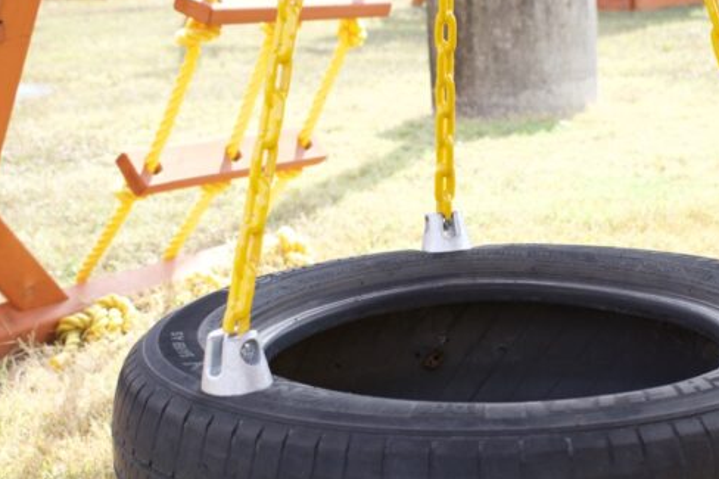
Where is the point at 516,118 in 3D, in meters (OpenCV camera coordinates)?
(0.79, -0.61, 6.87)

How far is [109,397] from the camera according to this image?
330cm

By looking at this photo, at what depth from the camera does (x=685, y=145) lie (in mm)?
5999

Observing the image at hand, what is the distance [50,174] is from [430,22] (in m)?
2.04

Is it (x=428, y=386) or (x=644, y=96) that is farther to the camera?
(x=644, y=96)

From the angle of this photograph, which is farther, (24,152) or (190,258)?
(24,152)

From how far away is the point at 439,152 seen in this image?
7.01ft

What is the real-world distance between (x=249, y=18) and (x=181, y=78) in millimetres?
257

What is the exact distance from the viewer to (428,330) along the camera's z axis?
2.22 metres

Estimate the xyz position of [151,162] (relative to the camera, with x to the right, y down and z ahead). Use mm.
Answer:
(-586, -215, 3912)

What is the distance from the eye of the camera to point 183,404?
5.12 ft

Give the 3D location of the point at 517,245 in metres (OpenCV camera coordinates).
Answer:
(0.27, 0.01, 2.28)

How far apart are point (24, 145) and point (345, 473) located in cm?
588

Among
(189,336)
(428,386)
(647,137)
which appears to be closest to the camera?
(189,336)

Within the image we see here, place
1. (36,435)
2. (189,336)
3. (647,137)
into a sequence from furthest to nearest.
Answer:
1. (647,137)
2. (36,435)
3. (189,336)

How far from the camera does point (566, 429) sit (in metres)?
1.38

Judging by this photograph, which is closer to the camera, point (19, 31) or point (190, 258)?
point (19, 31)

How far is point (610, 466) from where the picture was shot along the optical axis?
4.43ft

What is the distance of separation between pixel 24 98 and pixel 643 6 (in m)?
6.05

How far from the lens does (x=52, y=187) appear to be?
585cm

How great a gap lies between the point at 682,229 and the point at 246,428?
10.5 feet

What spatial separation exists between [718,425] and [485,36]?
5.59 m

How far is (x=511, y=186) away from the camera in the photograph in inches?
210
